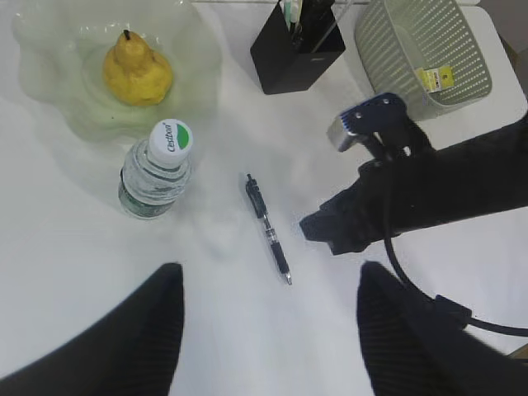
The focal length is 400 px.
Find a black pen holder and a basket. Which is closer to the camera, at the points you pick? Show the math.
Black pen holder: at (286, 69), depth ≈ 51.2 cm
Basket: at (400, 44), depth ≈ 56.6 cm
Comparison: 51.2 < 56.6
Closer to the camera: black pen holder
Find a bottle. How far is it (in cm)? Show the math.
Pixel: (157, 168)
Edges: (131, 148), (183, 189)
Span in pixels = √((183 - 131)² + (189 - 148)²) = 66 px
Real span ≈ 5.8 cm
Depth = focal length · real span / span in pixels = 400 · 5.8 / 66 = 35.2 cm
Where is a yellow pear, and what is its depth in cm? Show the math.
Pixel: (136, 72)
Edges: (118, 96), (154, 51)
Span in pixels = √((154 - 118)² + (96 - 51)²) = 58 px
Real span ≈ 6.6 cm
Depth = focal length · real span / span in pixels = 400 · 6.6 / 58 = 45.5 cm
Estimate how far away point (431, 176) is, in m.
0.300
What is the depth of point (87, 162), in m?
0.452
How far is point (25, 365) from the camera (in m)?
0.379
